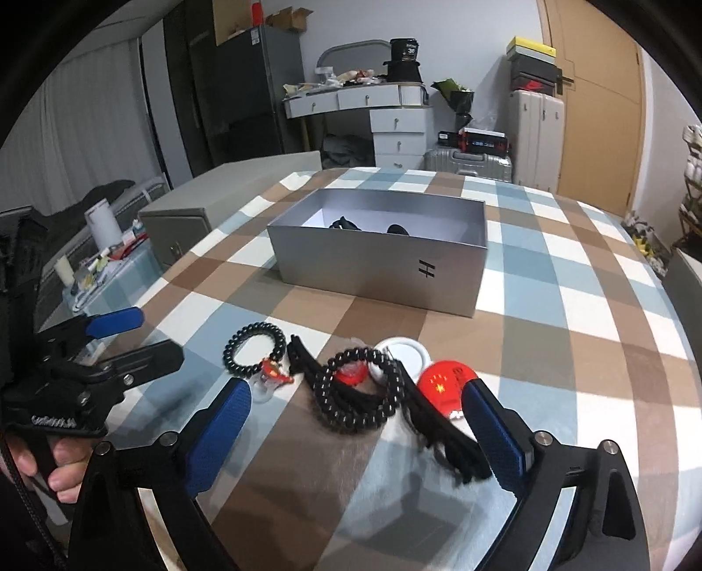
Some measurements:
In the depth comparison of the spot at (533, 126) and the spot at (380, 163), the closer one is the spot at (533, 126).
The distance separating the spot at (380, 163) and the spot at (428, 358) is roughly 1711 mm.
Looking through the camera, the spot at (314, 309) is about 230 mm away.
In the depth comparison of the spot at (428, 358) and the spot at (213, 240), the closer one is the spot at (428, 358).
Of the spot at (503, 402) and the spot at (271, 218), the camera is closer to the spot at (503, 402).
